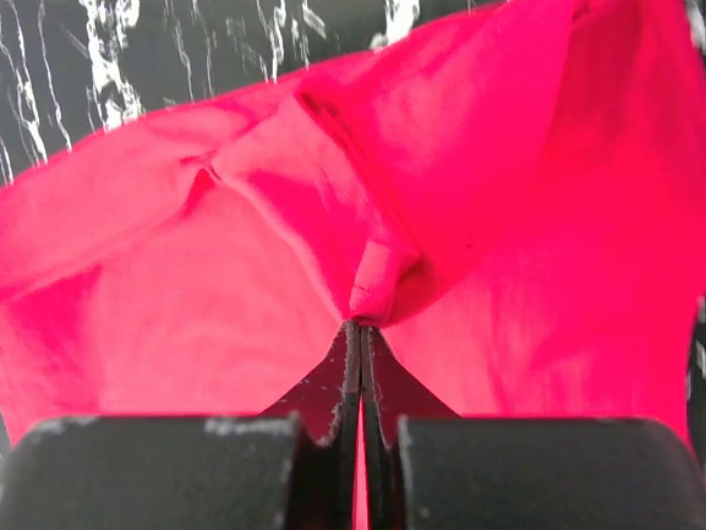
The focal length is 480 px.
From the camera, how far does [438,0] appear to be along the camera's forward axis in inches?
8.48

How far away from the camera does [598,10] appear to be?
18.0 centimetres

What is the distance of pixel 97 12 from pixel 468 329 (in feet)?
1.02

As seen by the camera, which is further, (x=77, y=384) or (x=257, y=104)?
(x=77, y=384)

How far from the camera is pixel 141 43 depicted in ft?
1.01

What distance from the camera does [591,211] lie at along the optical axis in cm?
20.3

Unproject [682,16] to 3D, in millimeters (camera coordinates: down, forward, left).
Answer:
(-91, 172, -121)

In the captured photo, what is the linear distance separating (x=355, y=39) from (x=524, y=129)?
0.330 ft

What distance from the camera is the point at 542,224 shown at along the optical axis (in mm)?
213

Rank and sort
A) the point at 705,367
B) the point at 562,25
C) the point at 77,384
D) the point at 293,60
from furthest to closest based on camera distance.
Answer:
the point at 77,384 > the point at 293,60 > the point at 705,367 > the point at 562,25

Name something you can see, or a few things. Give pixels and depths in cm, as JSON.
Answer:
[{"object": "cloth", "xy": [519, 179], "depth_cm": 19.9}]

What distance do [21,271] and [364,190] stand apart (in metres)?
0.35

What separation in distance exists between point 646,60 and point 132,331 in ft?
1.24

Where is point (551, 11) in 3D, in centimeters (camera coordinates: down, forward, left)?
(-9.5, 17.7, -7.4)

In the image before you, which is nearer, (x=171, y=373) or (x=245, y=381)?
(x=245, y=381)

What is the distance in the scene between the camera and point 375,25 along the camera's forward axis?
232 mm

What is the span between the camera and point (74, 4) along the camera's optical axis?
328mm

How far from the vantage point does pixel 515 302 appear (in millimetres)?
229
